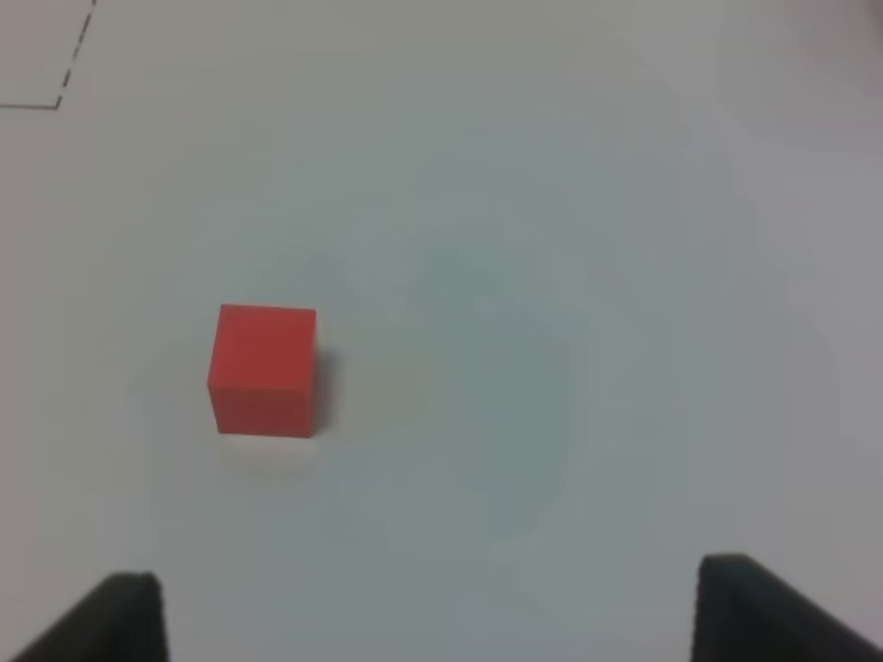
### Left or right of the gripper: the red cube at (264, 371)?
left

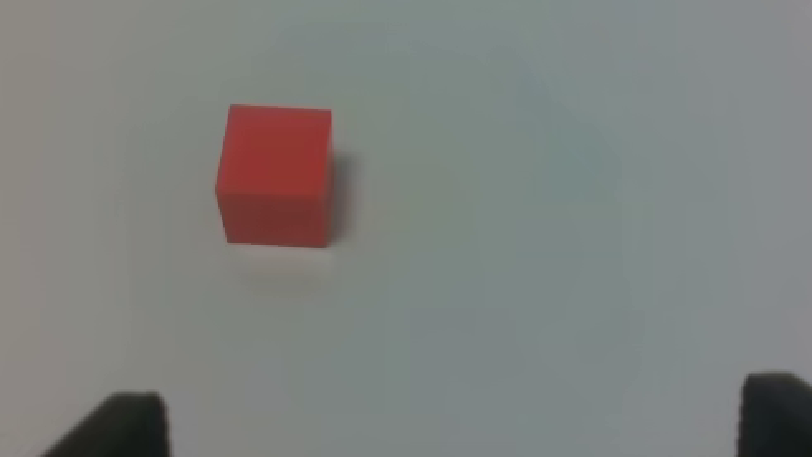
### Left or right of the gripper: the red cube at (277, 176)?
left

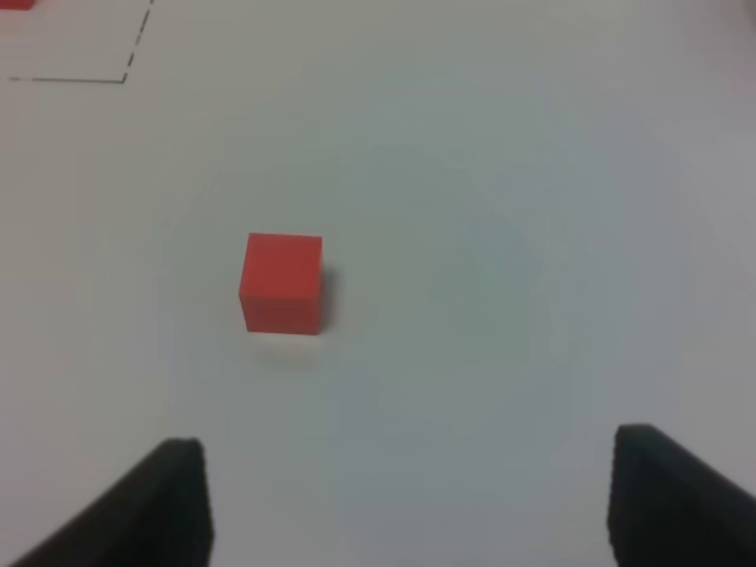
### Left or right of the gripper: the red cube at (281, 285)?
left

